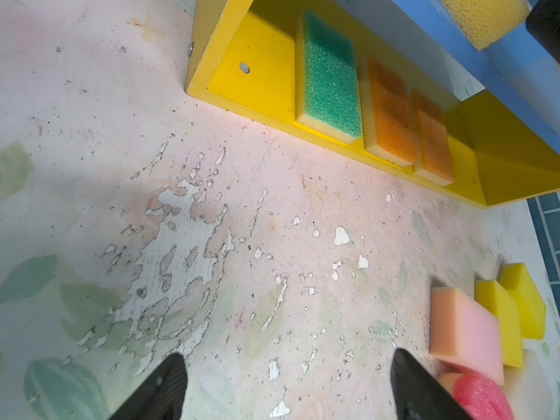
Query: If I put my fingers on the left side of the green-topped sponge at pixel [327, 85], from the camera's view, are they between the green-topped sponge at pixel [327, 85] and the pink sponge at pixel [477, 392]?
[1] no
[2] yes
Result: [1]
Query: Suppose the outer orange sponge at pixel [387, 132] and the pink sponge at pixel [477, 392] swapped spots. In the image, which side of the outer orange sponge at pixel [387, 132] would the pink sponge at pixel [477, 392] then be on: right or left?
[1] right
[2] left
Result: [2]
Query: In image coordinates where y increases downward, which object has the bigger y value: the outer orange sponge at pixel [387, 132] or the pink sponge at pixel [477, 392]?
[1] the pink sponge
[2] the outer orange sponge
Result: [1]
